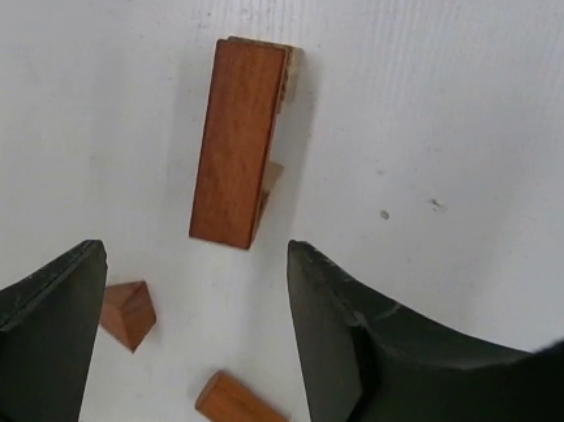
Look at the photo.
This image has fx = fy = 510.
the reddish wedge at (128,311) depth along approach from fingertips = 0.057 m
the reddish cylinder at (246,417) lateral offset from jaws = right 0.027 m
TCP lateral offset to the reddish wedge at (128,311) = left 0.044 m
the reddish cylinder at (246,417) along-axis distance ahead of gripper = 0.009 m
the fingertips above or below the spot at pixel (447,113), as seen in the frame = below
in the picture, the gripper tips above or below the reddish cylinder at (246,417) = above
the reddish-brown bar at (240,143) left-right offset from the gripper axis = right 0.018 m
